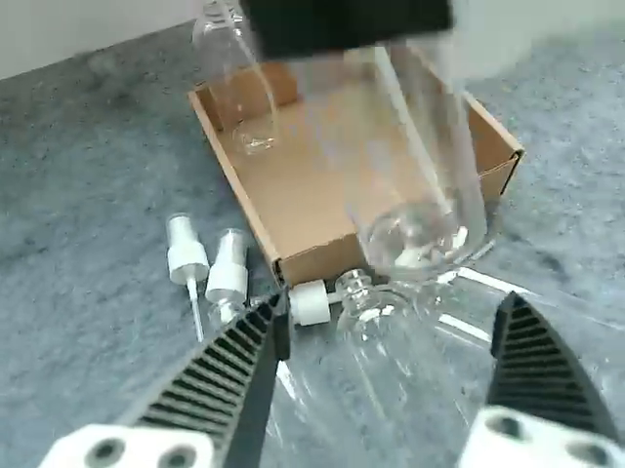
What's the distance from my viewpoint to the box floor at (x=304, y=190)? A rough figure will do. Reply in plain English. It's roughly 291 millimetres from the lens.
Along the viewing direction, how far away is pixel (x=321, y=435)? A rough figure will do. Reply in plain English. About 213 millimetres.
Give me the depth of pixel (x=353, y=351). A rough figure will do. Reply in plain English. About 232 millimetres.
Tell me the distance from the viewpoint to pixel (x=35, y=277). A rough figure will do. Reply in plain English. Somewhere near 275 millimetres.
camera to pixel (x=174, y=158) distance pls
A rough figure will do. Reply in plain English. That's 319 millimetres.
In this picture, how far from the camera is pixel (x=214, y=100)? A rough figure will do. Reply in plain English. It's roughly 305 millimetres from the lens.
Please give distance of the box floor at (x=304, y=190) from pixel (x=513, y=147). A rough figure will do. Reply in plain English. They're about 126 millimetres apart.
need distance pixel (x=353, y=351) to pixel (x=214, y=100)
A rough figure will do. Reply in plain English. Approximately 192 millimetres.
